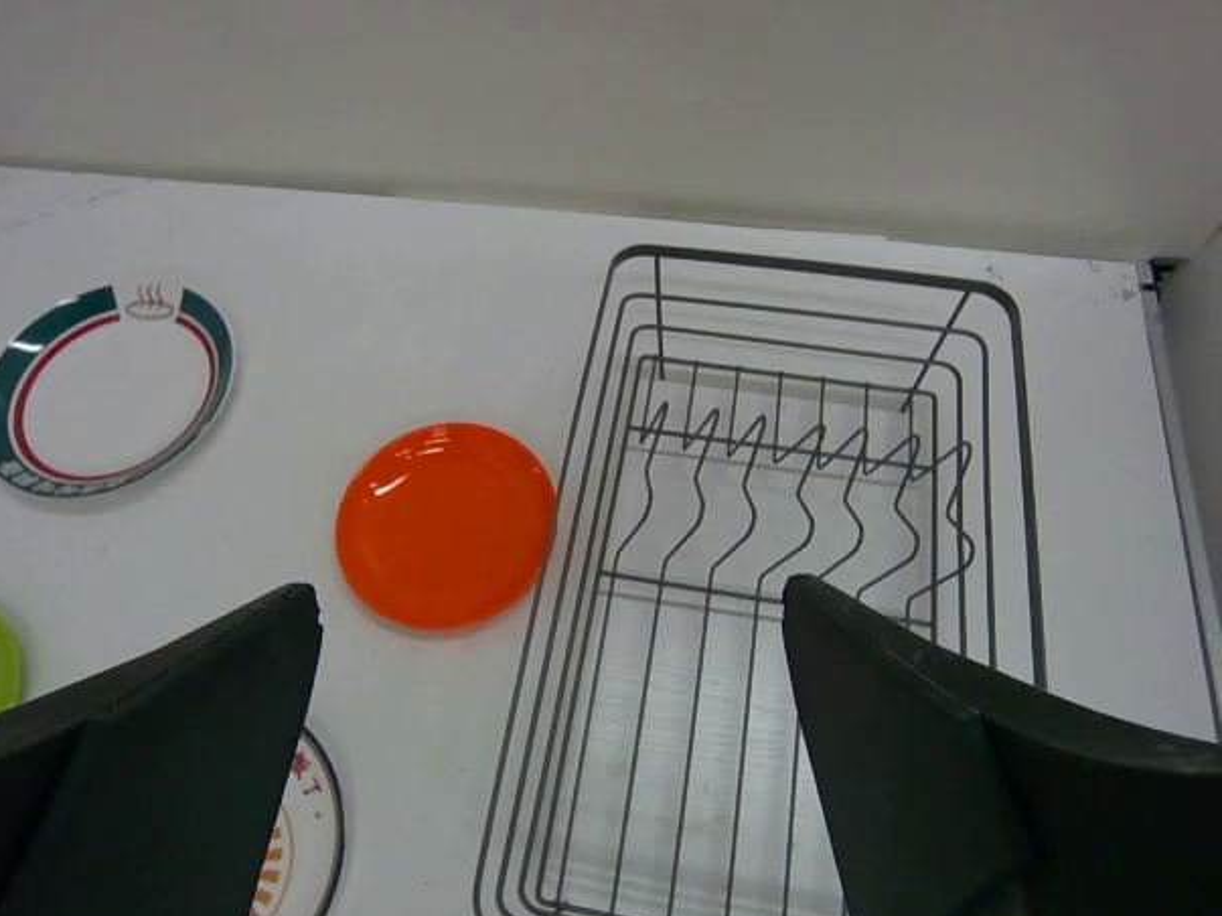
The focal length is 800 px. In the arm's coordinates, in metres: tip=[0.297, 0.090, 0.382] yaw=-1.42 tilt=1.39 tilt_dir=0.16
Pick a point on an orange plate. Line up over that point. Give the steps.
Orange plate: at (444, 515)
Going straight down, the gripper lands at: (609, 833)
Gap right in the picture ≈ -0.107 m
Gap up in the picture ≈ 0.203 m
Picture right, in the arm's axes = (cos(yaw), sin(yaw)) = (cos(-1.42), sin(-1.42)) = (0.150, -0.989)
Picture up, in the arm's axes = (-sin(yaw), cos(yaw)) = (0.989, 0.150)
Move = gap right × picture right + gap up × picture up = -0.107 × (0.150, -0.989) + 0.203 × (0.989, 0.150) = (0.185, 0.136) m
Goal = tip + move = (0.297, 0.090) + (0.185, 0.136) = (0.482, 0.226) m
Distance to move = √(0.185² + 0.136²) = 0.230 m
Lined up before the move (within 0.02 m)? 0.230 ≥ 0.02, so no
